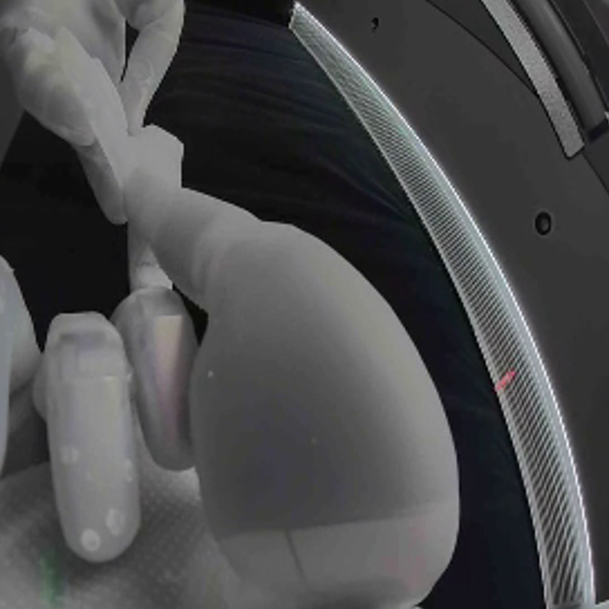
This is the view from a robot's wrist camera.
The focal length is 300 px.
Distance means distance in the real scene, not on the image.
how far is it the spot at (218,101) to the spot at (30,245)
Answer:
Roughly 0.97 m.
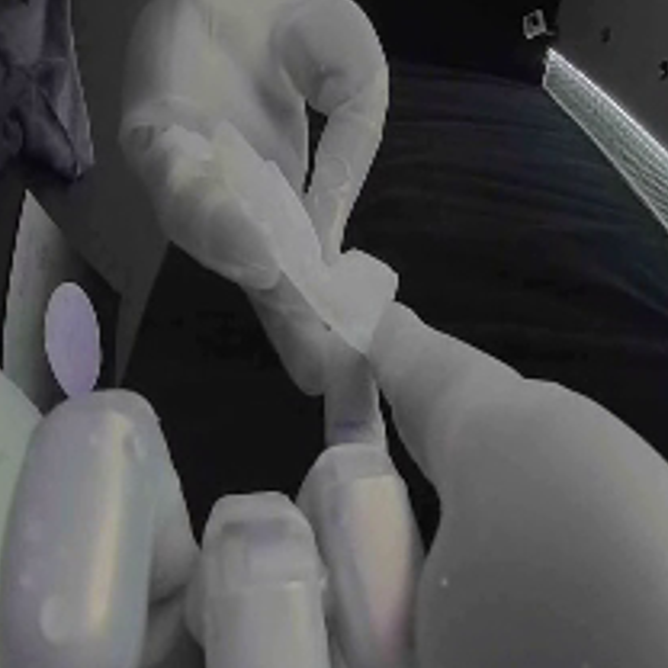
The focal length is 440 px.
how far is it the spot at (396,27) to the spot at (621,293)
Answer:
Roughly 1.68 m.
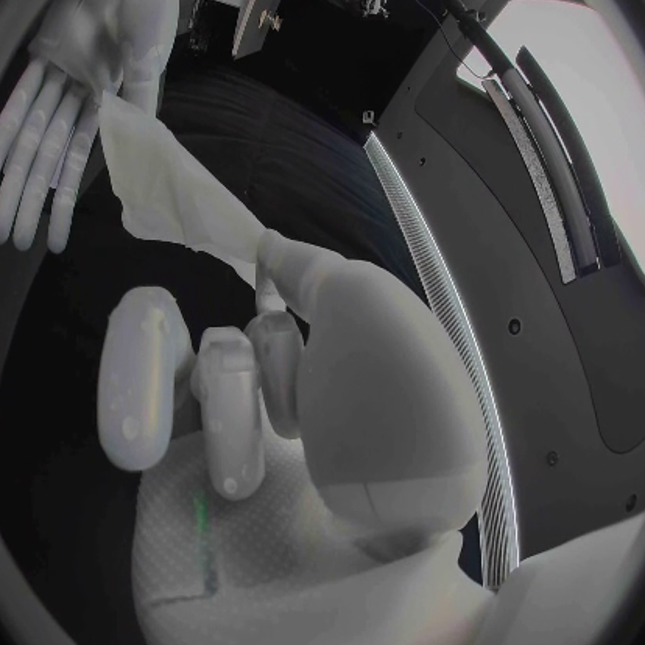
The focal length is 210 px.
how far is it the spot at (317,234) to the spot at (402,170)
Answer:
Roughly 1.32 m.
